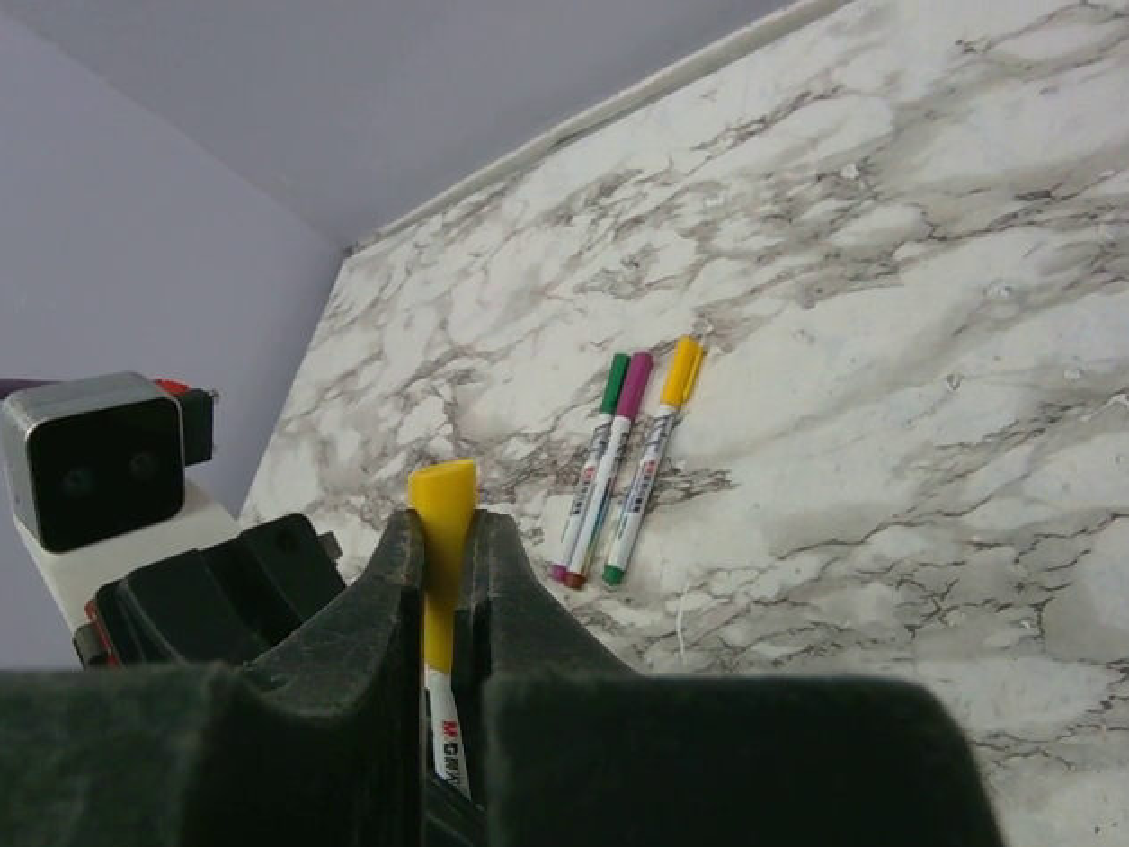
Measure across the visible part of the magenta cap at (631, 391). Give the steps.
True size ≈ 4.1 cm
Edges: (624, 416), (645, 351)
Size in the image = √((645 − 624)² + (416 − 351)²) = 68 px
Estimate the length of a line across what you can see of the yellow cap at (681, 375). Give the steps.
True size ≈ 3.8 cm
Edges: (672, 405), (693, 339)
Size in the image = √((693 − 672)² + (405 − 339)²) = 69 px
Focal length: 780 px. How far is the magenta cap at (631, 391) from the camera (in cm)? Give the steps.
Distance = focal length × true size / size in the image = 780 × 4.1 / 68 = 47.0 cm
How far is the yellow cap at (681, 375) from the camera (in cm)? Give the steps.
Distance = focal length × true size / size in the image = 780 × 3.8 / 69 = 43.0 cm
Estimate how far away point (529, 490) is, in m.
0.480
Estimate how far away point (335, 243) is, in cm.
94.2
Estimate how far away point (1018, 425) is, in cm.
29.6
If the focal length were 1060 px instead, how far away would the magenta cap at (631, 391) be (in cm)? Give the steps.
Distance = focal length × true size / size in the image = 1060 × 4.1 / 68 = 63.9 cm
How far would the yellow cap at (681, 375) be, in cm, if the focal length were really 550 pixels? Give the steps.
Distance = focal length × true size / size in the image = 550 × 3.8 / 69 = 30.3 cm
